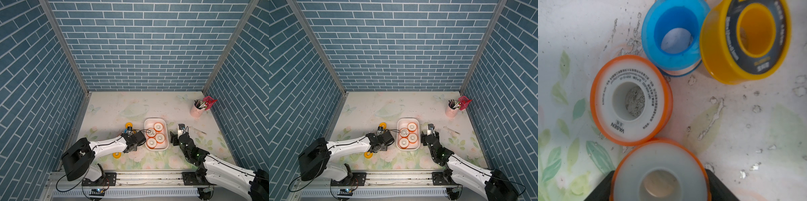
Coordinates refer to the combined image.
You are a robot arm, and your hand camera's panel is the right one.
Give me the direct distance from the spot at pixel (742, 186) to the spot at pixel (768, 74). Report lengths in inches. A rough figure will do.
3 inches
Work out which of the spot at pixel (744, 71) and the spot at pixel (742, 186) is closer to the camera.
The spot at pixel (744, 71)
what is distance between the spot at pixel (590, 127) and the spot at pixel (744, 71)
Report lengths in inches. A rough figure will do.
6 inches
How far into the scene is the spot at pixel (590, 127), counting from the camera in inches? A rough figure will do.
5 inches
